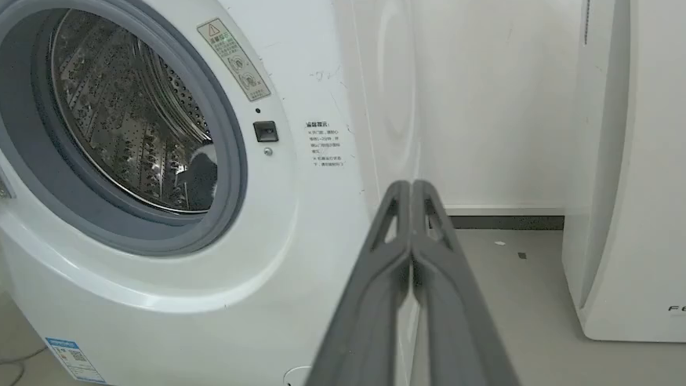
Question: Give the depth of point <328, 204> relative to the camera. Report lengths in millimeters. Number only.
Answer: 407

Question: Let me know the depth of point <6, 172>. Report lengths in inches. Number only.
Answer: 22.1

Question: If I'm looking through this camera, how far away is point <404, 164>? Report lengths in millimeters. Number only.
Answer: 613

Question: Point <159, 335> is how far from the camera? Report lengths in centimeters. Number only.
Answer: 62.1

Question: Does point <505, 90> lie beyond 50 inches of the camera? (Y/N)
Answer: N.

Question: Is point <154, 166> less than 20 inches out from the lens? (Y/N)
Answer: N.

